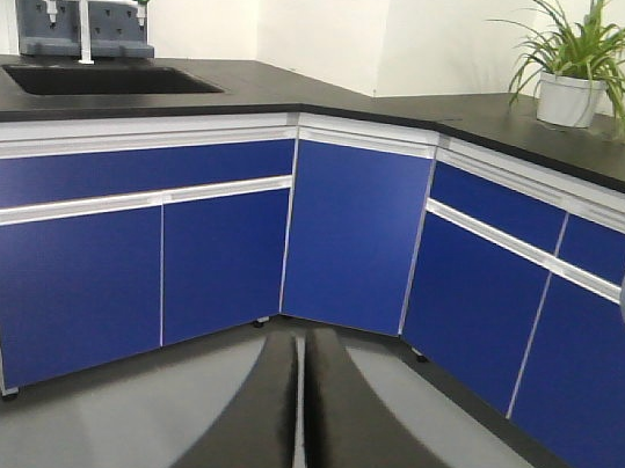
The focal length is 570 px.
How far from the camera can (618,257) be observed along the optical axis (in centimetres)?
117.5

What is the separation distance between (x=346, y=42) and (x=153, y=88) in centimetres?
60.1

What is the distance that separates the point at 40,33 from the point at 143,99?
1.855ft

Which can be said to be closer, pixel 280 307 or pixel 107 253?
pixel 107 253

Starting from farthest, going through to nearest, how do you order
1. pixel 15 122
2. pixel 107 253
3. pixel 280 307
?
pixel 280 307, pixel 107 253, pixel 15 122

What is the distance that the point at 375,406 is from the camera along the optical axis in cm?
8.2

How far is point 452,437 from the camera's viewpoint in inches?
59.47

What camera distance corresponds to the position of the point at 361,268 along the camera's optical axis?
5.692 ft

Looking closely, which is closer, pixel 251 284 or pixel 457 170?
pixel 457 170

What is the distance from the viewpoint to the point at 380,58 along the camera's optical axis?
1640 mm

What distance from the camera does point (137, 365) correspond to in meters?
1.604

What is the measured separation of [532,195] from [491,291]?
0.276 meters

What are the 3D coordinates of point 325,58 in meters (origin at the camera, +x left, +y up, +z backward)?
(-0.041, 0.564, -1.823)

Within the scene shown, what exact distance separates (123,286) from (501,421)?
3.466 ft

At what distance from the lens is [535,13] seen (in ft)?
6.446

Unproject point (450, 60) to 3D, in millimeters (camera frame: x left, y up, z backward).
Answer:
(-436, 549, -1812)

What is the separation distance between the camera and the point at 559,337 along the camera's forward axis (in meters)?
1.312

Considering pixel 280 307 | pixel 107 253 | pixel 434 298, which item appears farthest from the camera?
pixel 280 307

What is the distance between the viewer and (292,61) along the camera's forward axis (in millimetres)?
1965

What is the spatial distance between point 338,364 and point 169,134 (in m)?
1.319

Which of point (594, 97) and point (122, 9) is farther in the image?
point (122, 9)

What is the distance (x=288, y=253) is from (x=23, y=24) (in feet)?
3.298

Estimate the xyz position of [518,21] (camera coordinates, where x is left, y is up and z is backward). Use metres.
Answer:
(-0.693, 0.716, -1.934)
